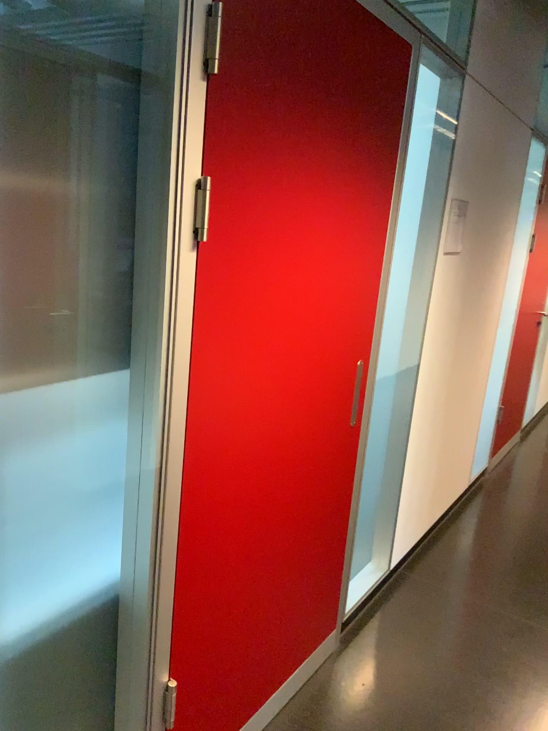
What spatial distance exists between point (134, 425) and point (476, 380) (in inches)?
103

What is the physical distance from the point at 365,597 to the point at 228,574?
1256 mm

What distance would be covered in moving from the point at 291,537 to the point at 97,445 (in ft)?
2.69

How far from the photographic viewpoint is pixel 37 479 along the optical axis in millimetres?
1109

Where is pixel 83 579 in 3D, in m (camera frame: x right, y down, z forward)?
(-0.39, 0.46, 1.26)

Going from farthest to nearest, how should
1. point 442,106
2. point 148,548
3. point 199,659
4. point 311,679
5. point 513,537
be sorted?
point 513,537, point 442,106, point 311,679, point 199,659, point 148,548

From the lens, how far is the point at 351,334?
6.22 ft

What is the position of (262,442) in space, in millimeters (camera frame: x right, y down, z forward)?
(-27, 222, 1581)

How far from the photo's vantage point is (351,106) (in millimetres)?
1610

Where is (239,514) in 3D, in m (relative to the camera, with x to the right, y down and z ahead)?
(-0.09, 0.40, 1.56)

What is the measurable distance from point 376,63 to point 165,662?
1.63 metres

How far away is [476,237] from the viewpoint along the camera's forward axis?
112 inches

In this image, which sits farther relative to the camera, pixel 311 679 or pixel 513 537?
pixel 513 537

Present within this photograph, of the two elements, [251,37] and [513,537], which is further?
[513,537]

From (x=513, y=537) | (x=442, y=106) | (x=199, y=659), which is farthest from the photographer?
(x=513, y=537)

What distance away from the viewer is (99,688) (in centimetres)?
137

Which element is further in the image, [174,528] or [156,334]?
[174,528]

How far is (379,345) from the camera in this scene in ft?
7.31

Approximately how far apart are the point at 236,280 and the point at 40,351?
458mm

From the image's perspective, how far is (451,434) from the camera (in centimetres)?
322

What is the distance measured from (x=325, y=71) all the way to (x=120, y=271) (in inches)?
28.8

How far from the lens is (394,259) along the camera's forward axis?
7.50 feet

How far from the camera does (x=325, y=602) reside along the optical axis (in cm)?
217
